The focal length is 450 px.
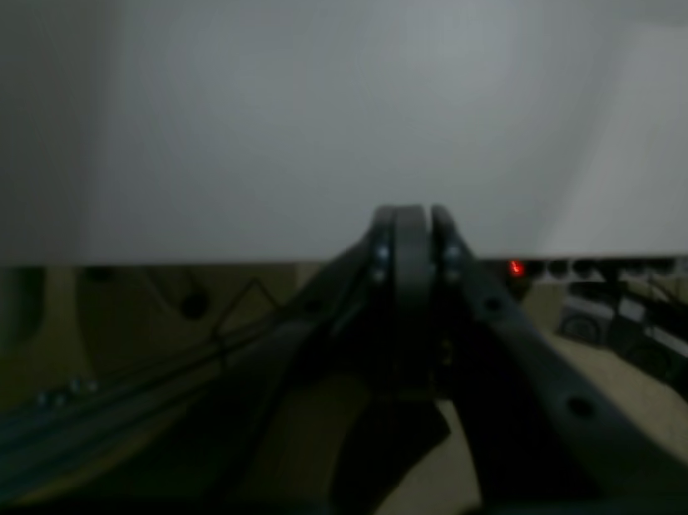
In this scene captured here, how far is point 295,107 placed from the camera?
0.21 metres

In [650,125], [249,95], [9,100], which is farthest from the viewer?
[9,100]

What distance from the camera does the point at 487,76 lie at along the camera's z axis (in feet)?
0.53

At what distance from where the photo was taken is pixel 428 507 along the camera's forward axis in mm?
1069

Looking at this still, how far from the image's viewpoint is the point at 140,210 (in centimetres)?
29.0

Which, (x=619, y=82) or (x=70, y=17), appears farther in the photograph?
(x=70, y=17)

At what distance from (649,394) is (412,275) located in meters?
0.87

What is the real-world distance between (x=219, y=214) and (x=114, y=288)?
4.473 ft

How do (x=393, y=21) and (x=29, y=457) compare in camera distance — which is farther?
(x=29, y=457)

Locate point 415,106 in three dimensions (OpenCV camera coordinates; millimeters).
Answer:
(29, -61, 180)

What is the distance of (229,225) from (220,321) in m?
1.08

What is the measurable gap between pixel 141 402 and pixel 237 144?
387mm

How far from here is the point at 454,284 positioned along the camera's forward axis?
9.0cm

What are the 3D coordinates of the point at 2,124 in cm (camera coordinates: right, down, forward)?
(-24.0, -9.5, 35.4)

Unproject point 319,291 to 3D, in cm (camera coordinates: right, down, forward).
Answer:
(-0.4, 0.7, 9.0)

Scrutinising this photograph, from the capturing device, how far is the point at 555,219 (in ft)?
0.51

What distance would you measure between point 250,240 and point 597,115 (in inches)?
6.72

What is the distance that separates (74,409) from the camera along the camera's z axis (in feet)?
1.54

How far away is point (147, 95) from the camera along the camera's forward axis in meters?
0.27

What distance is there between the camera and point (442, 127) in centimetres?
17.5

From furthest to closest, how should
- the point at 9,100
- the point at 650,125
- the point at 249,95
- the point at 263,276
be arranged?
the point at 263,276, the point at 9,100, the point at 249,95, the point at 650,125

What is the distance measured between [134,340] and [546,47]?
1.51m
